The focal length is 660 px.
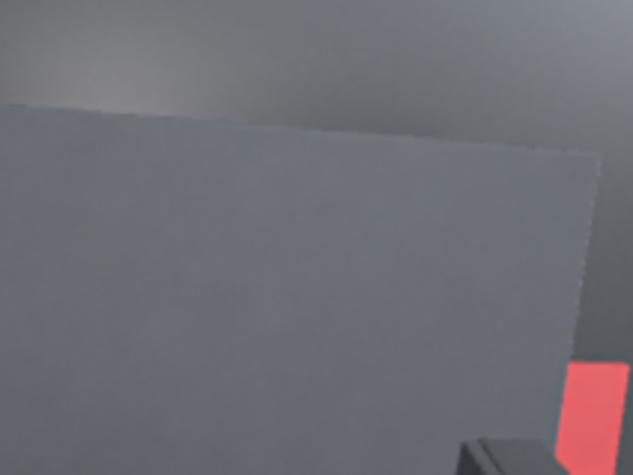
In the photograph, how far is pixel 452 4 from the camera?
19.1 cm

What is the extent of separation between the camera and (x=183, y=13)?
16.6 centimetres

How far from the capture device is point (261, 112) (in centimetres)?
17.8

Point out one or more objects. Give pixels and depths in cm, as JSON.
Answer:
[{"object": "box", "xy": [180, 389], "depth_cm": 12.9}]

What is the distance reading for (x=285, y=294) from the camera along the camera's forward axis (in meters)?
0.132

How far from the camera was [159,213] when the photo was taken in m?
0.121

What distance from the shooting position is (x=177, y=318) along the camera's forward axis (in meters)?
0.126

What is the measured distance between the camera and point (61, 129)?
0.112m
